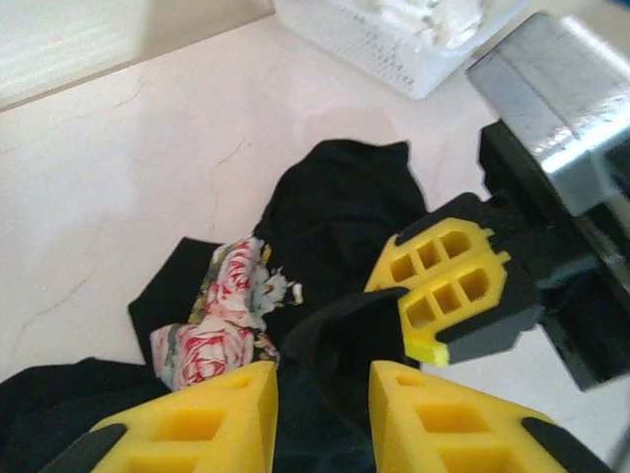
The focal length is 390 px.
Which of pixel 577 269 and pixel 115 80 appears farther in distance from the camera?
pixel 115 80

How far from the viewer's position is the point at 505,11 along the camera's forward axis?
0.525 metres

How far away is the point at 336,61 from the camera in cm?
59.4

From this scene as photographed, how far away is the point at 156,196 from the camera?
0.437 meters

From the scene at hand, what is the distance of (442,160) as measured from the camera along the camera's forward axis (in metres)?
0.503

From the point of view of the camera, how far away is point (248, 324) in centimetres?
26.4

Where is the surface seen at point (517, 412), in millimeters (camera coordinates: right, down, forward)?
(34, 30, 66)

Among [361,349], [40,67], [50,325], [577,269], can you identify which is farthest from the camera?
[40,67]

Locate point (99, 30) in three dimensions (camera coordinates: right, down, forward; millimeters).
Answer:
(-283, -270, 508)

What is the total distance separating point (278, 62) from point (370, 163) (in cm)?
24.7

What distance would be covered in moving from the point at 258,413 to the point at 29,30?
0.578 meters

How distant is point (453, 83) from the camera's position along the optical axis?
591 mm

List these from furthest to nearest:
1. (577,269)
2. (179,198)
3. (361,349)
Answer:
(179,198)
(361,349)
(577,269)

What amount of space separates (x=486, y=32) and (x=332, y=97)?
0.690 feet

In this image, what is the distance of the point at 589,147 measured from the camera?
86 millimetres

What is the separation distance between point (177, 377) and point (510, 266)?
0.682 ft

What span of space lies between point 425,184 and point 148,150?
1.110ft

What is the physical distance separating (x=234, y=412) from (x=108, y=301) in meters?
0.353

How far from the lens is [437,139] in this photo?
1.714 ft

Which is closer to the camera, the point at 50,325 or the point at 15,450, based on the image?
the point at 15,450

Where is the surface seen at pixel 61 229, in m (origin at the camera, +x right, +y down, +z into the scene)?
(-0.264, -0.007, 0.405)

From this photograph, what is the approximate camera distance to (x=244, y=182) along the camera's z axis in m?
0.457

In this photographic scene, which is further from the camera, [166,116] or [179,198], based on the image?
[166,116]
